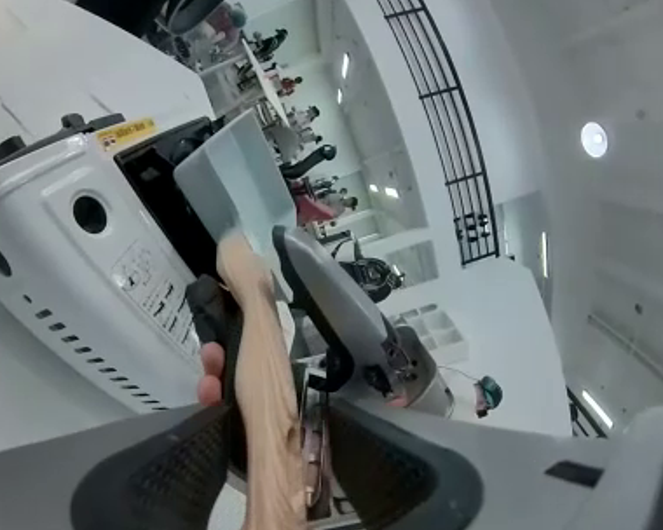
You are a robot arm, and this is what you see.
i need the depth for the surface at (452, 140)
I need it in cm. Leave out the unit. 386.0
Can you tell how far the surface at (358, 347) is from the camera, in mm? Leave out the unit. 141
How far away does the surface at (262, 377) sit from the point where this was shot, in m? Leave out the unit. 0.104
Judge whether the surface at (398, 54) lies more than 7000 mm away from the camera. nope
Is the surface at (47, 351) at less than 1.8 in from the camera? nope
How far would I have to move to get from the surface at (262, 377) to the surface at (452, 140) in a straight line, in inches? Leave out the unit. 184.6
